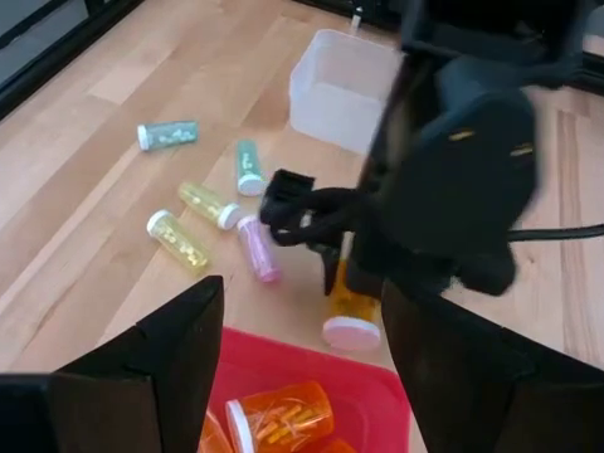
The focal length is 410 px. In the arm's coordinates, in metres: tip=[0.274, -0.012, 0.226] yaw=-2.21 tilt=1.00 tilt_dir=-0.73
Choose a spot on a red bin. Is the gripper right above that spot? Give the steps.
Red bin: pixel (363, 376)
Where the gripper would land: (238, 436)
Gap right in the picture ≈ 0.087 m
Gap up in the picture ≈ 0.041 m
Picture right, in the arm's axes = (cos(yaw), sin(yaw)) = (cos(-2.21), sin(-2.21)) = (-0.597, -0.803)
Picture up, in the arm's axes = (-sin(yaw), cos(yaw)) = (0.803, -0.597)
Move = gap right * picture right + gap up * picture up = 0.087 * (-0.597, -0.803) + 0.041 * (0.803, -0.597) = (-0.019, -0.094) m
Target = tip + move = (0.274, -0.012) + (-0.019, -0.094) = (0.255, -0.106) m
Distance to move = sqrt((-0.019)^2 + (-0.094)^2) = 0.096 m
Lined up (within 0.02 m)? 0.096 >= 0.02, so no
